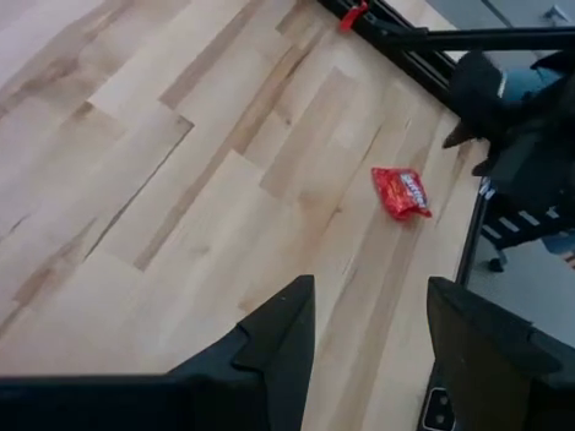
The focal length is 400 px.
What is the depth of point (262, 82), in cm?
46.8
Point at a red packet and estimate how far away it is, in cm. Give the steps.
Position in the image: (401, 194)
Edge pixels: (393, 167), (409, 219)
Apparent size = √((409 - 393)² + (219 - 167)²) = 54 px
Real size ≈ 7.1 cm
Depth = focal length × real size / apparent size = 400 × 7.1 / 54 = 52.6 cm
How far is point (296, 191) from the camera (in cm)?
44.4
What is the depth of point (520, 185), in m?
0.34
